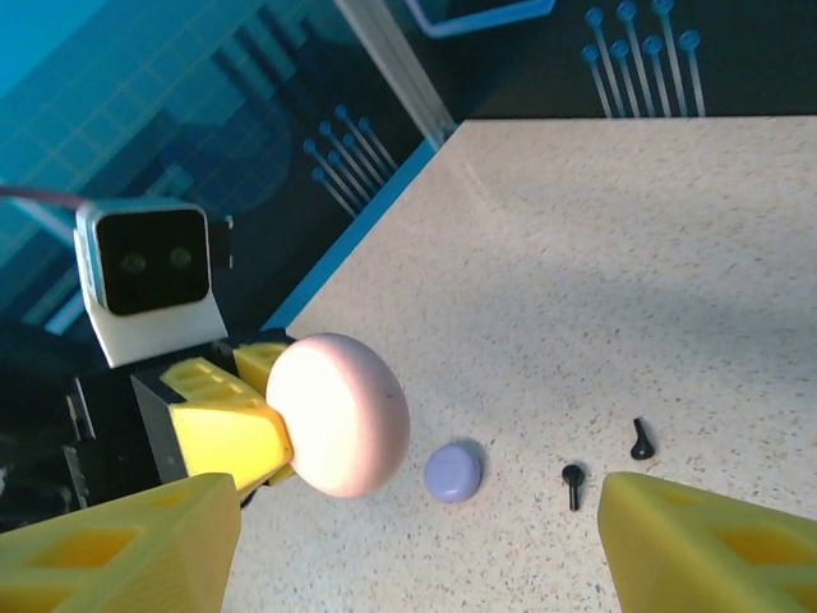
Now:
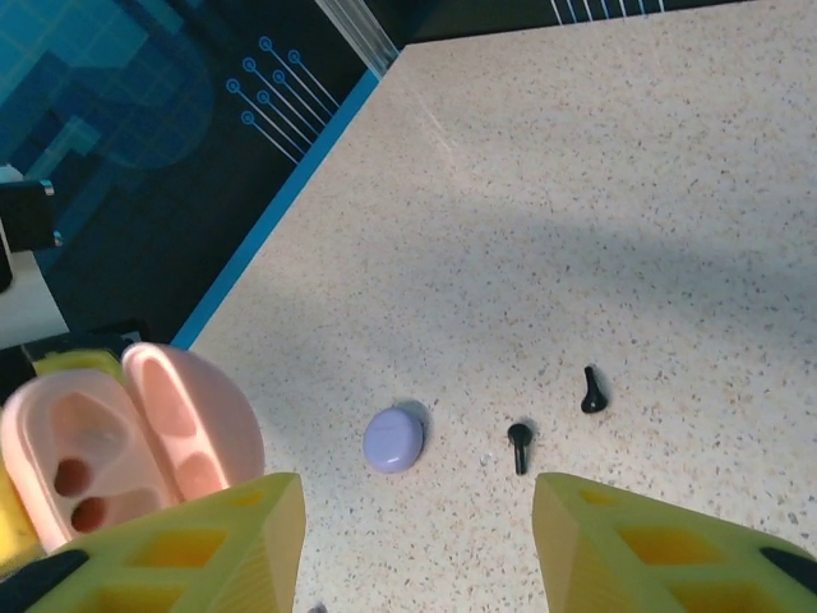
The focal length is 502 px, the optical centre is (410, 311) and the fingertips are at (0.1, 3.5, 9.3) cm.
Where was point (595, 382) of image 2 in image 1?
[644, 433]
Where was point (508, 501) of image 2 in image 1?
[562, 534]
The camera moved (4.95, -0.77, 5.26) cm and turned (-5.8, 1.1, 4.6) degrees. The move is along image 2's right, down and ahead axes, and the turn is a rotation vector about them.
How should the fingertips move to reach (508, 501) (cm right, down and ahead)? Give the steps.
In image 1: (562, 534)
Lens distortion: small
Without the rotation = (562, 534) rotated by (5.8, -1.1, -4.6) degrees = (561, 463)
Parallax in x = 561 - 508 = 53 px
Pixels from centre = 561 - 410 = 151 px
Depth = (focal length * move right - pixels from centre * move ahead) / parallax = (502 * 4.95 - 151 * 5.26) / 53 = (2484.9 - 794.26) / 53 = 1690.64 / 53 = 31.9 cm
Right of the camera = (x - centre x) * depth / focal length = (508 - 410) * 31.9 / 502 = 6.2 cm
Down from the camera = (y - centre y) * depth / focal length = (501 - 311) * 31.9 / 502 = 12.1 cm
From the fingertips = (right, down, depth) - fingertips = (6.2, 12.1, 31.9) - (0.1, 3.5, 9.3) = (6.1, 8.6, 22.6) cm
If I closed now, would that point be between the fingertips? no
